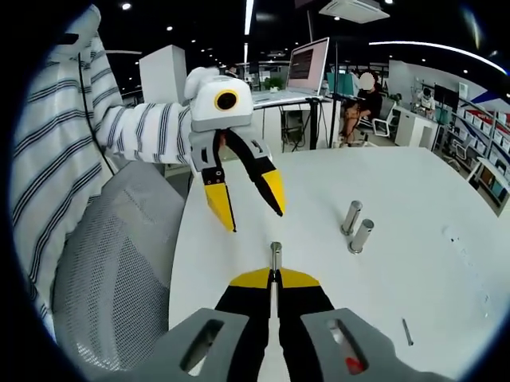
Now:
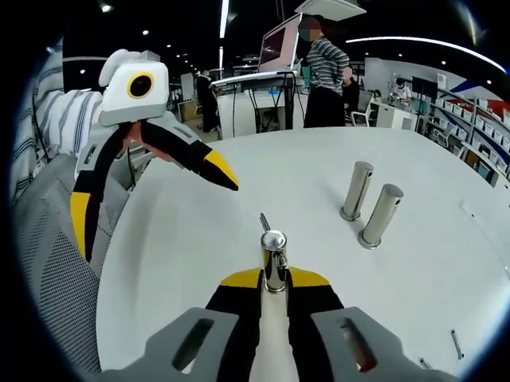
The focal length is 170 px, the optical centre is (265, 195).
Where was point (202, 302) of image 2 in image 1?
hidden
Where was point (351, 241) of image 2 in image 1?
[342, 248]
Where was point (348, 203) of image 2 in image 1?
[345, 223]
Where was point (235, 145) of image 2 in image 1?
hidden
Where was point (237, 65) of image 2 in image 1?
[262, 60]
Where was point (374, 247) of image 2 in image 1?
[357, 253]
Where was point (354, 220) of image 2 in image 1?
[348, 234]
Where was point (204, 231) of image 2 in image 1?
[255, 234]
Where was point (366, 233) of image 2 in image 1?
[353, 244]
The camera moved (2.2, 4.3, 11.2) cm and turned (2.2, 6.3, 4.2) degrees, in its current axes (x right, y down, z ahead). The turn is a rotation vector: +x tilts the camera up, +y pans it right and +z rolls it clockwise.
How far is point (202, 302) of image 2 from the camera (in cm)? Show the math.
In image 1: hidden, so can't triangulate
Estimated depth ~ 10.8 cm
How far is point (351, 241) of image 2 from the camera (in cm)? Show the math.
In image 1: (342, 248)
Lens distortion: too large to triangulate
Estimated depth ~ 14.9 cm
